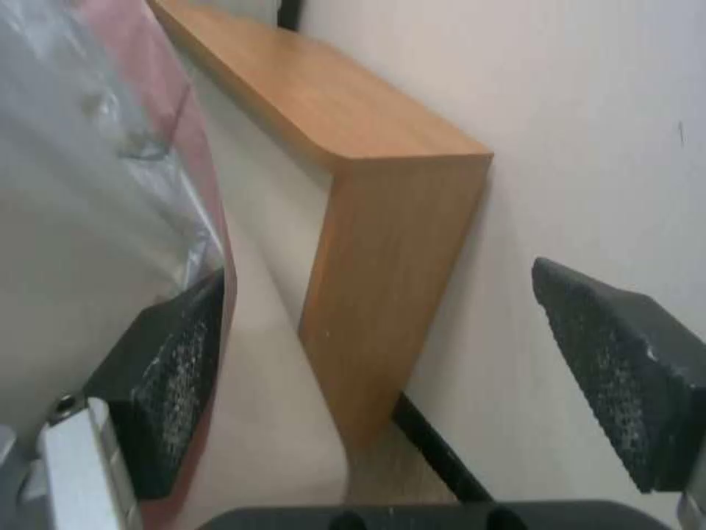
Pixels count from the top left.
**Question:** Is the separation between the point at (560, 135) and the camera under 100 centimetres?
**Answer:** yep

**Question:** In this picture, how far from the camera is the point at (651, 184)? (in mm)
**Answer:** approximately 406 millimetres

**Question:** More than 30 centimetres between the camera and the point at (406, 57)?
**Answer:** yep

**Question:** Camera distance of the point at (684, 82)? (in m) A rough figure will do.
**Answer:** approximately 0.38 metres

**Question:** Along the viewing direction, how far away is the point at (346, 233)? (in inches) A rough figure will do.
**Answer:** approximately 13 inches

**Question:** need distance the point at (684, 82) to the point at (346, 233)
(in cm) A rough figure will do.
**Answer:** approximately 38 centimetres

